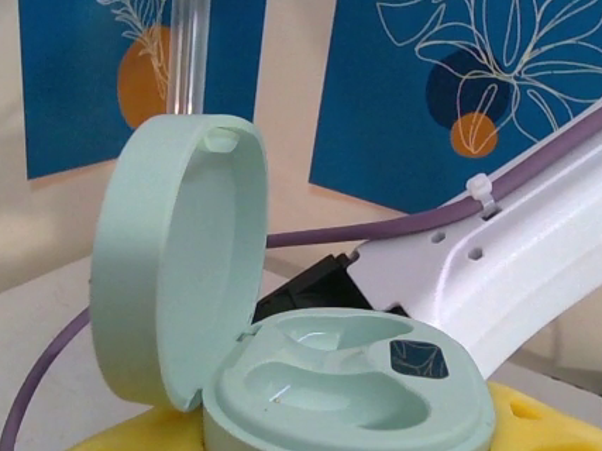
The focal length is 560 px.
[request] Say which is more distant from the camera: pixel (487, 362) or pixel (3, 120).
[reply] pixel (3, 120)
[request] With pixel (346, 412) as zero, what's the depth of pixel (426, 128)? Use millimeters.
[reply] ~669 mm
[request] Camera distance of pixel (463, 367)? Use millimeters.
[reply] ~83 mm
[request] Find the distance between pixel (463, 367) and pixel (3, 120). Use millimeters.
[reply] ~707 mm
[request] Is pixel (451, 42) nearer the camera than pixel (355, 178) is? Return a boolean.
[reply] true
